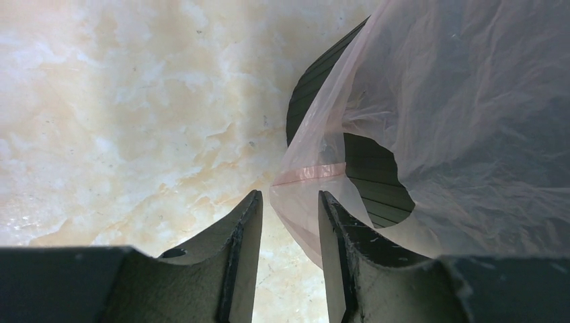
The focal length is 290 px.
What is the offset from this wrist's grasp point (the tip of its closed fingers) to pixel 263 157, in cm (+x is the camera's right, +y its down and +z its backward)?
(-2.6, -2.4, -13.2)

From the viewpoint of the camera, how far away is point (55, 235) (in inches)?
8.54

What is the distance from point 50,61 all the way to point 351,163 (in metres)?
0.23

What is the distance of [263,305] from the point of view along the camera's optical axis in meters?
0.28

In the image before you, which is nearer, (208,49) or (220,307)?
(220,307)

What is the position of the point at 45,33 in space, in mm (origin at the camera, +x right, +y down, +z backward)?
(-181, -95, -212)

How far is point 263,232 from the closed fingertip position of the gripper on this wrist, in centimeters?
14.5

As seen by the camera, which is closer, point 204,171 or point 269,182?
point 204,171

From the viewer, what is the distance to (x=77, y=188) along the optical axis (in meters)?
0.22

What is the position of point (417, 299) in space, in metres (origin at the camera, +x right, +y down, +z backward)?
(0.018, 0.020, -0.041)

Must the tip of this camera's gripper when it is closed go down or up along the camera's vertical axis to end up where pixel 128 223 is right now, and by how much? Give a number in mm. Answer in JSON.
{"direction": "down", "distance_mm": 32}

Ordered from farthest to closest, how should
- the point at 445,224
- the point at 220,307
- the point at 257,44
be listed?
the point at 257,44 → the point at 445,224 → the point at 220,307

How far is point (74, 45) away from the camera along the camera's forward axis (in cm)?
22.0

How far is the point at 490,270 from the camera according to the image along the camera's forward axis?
0.03m

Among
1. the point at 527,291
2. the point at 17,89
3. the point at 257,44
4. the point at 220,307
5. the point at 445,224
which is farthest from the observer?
the point at 257,44

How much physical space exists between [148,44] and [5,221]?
0.551 ft

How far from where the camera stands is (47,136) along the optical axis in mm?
214

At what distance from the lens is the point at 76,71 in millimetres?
220

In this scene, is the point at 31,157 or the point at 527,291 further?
the point at 31,157

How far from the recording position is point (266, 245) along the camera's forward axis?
0.28 m

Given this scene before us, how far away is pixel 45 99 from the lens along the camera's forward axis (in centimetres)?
21.3

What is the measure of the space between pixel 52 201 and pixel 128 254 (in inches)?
9.52

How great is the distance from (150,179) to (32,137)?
0.09 metres

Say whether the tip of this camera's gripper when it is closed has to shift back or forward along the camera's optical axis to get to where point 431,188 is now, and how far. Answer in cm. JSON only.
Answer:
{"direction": "back", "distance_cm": 4.8}

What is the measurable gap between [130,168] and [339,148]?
0.17 meters

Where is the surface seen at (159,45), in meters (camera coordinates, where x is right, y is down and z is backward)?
(-0.110, -0.098, -0.243)

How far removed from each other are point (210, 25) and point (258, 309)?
0.886 feet
